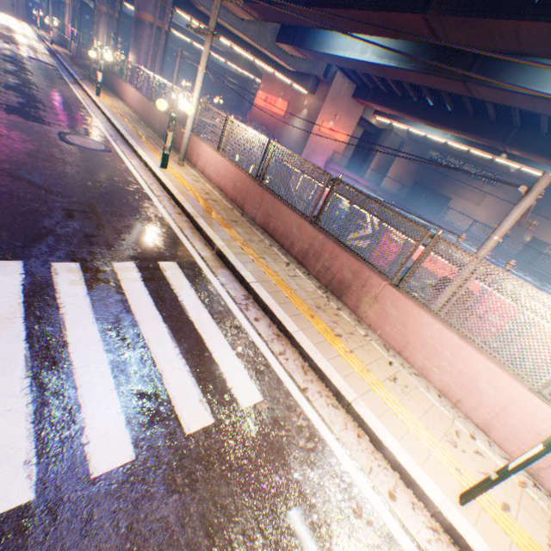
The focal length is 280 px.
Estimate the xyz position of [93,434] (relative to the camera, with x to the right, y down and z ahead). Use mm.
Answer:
(-1690, 1474, 2557)

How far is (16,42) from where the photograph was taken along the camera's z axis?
22.0 metres

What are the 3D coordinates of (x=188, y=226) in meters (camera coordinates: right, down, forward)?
(-2.15, -1.21, 6.86)

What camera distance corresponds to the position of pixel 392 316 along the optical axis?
17.6 ft

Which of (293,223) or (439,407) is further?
(293,223)

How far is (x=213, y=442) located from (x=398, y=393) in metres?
3.04

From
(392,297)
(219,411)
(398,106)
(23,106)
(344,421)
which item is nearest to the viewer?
(219,411)

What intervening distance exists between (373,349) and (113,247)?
515 cm

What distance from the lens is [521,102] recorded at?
13008 mm

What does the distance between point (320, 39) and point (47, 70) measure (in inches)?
714

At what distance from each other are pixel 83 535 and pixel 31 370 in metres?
1.62

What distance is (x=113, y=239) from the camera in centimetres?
519

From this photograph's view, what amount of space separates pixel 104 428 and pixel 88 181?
6.37 m

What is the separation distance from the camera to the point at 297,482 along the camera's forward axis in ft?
9.55

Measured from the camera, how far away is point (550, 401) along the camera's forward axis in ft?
12.4

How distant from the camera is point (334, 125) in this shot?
31391 mm

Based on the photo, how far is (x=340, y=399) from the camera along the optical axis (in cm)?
396

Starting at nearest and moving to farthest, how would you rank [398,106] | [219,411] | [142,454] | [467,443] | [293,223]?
[142,454]
[219,411]
[467,443]
[293,223]
[398,106]

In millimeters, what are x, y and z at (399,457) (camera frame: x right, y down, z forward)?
(1543, 2258, 3416)

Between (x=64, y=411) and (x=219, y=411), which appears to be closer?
(x=64, y=411)

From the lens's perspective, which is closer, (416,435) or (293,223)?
(416,435)

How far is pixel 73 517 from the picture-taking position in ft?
6.81

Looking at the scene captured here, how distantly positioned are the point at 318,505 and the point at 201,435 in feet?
4.59
